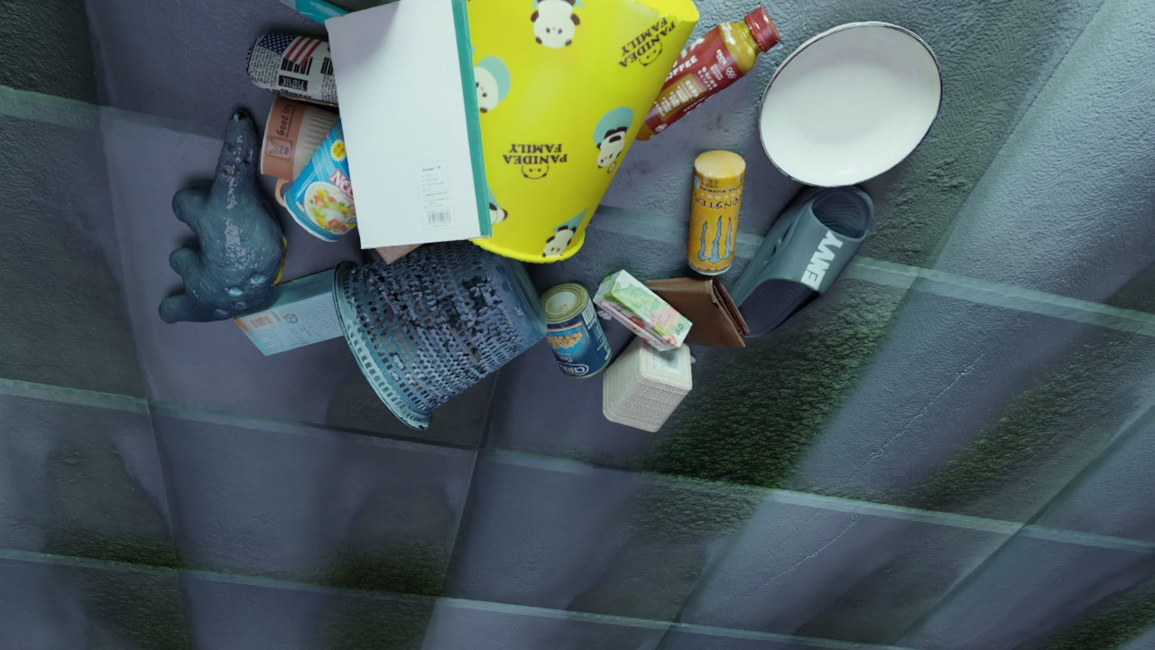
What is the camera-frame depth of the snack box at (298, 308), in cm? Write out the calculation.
Edge pixels: (234, 323), (350, 262)
Real span across the view ≈ 17.1 cm
Span in the image = √((350 - 234)² + (323 - 262)²) = 131 px
Focal length ≈ 830 px
Depth = focal length × real span / span in the image = 830 × 17.1 / 131 = 108.3 cm
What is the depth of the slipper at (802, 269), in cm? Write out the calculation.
Edge pixels: (863, 189), (750, 334)
Real span across the view ≈ 22.9 cm
Span in the image = √((863 - 750)² + (334 - 189)²) = 184 px
Depth = focal length × real span / span in the image = 830 × 22.9 / 184 = 103.3 cm
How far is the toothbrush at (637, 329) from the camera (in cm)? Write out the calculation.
Edge pixels: (596, 314), (672, 351)
Real span across the view ≈ 11.8 cm
Span in the image = √((672 - 596)² + (351 - 314)²) = 85 px
Depth = focal length × real span / span in the image = 830 × 11.8 / 85 = 115.2 cm
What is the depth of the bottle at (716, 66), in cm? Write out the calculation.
Edge pixels: (636, 135), (780, 39)
Real span across the view ≈ 17.8 cm
Span in the image = √((780 - 636)² + (135 - 39)²) = 173 px
Depth = focal length × real span / span in the image = 830 × 17.8 / 173 = 85.4 cm
